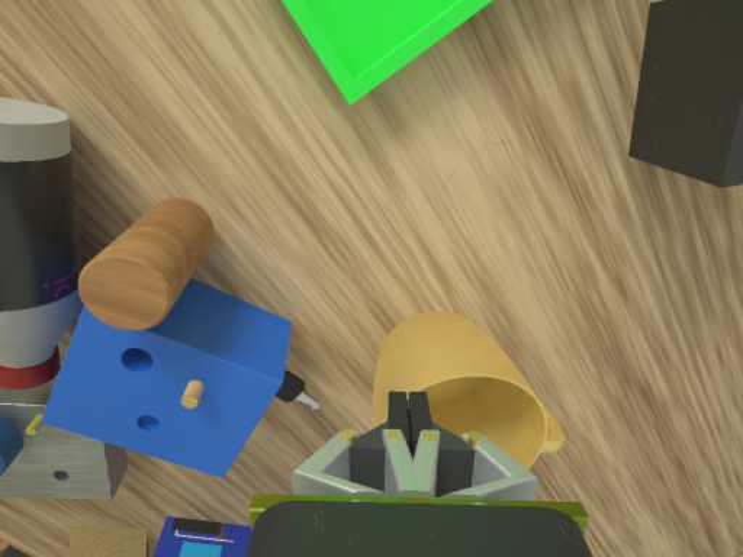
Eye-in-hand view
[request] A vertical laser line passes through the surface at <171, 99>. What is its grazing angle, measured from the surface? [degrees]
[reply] 90 degrees.
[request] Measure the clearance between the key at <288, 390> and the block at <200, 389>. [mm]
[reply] 8mm.
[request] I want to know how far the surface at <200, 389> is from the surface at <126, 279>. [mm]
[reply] 73mm.
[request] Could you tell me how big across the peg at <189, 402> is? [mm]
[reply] 8mm.
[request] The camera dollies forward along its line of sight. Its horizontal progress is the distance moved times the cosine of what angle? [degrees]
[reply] 63 degrees.
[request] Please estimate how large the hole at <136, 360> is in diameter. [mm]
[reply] 15mm.
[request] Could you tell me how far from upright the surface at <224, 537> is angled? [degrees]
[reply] 0 degrees.
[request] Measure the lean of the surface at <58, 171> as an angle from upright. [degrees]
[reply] 8 degrees.
